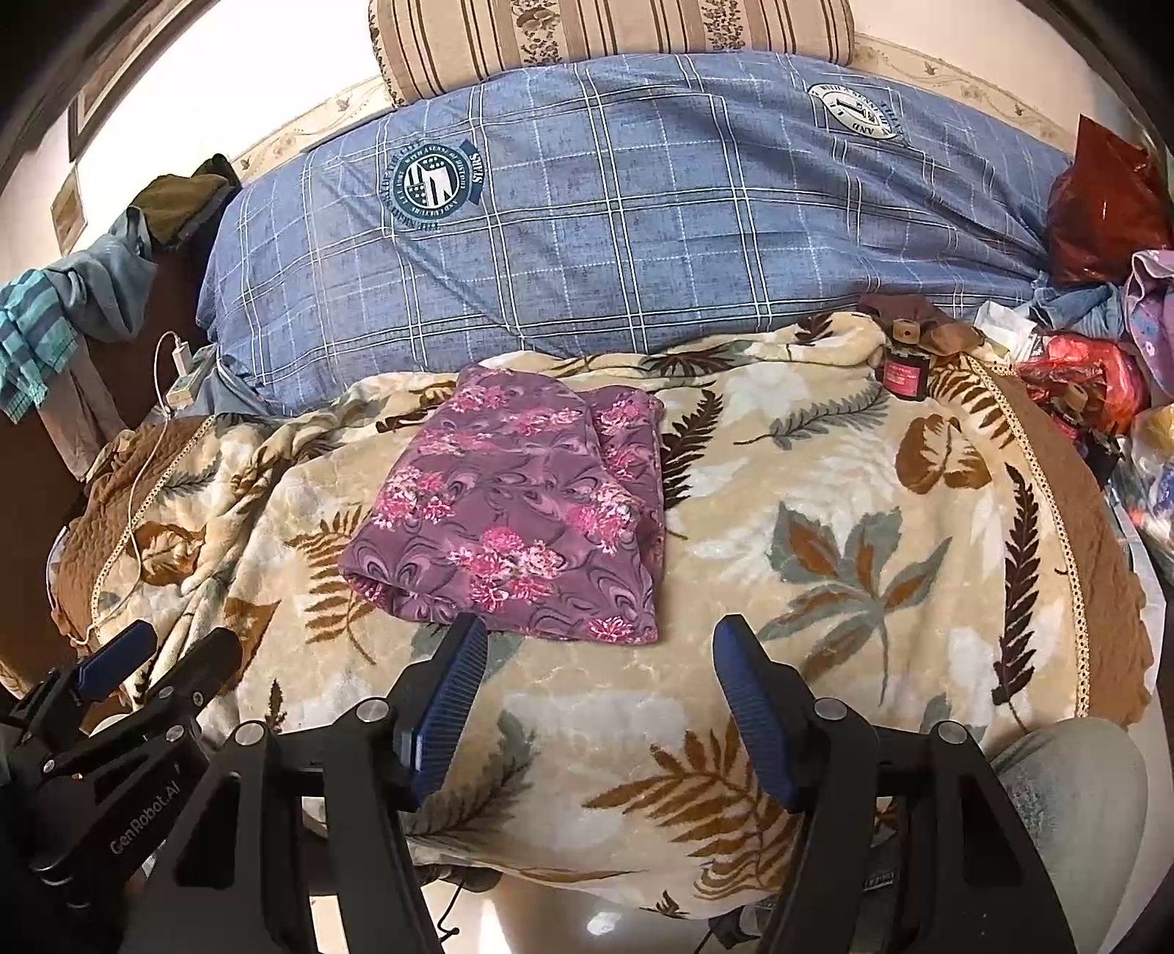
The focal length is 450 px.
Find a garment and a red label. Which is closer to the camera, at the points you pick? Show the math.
Garment: at (519, 511), depth ≈ 29.4 cm
Red label: at (902, 379), depth ≈ 41.7 cm
Depths: 29.4 < 41.7
Closer: garment
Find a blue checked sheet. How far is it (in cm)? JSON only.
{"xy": [621, 203], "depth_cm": 45.5}
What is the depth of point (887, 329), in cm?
42.3
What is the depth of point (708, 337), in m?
0.511
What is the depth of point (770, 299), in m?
0.480
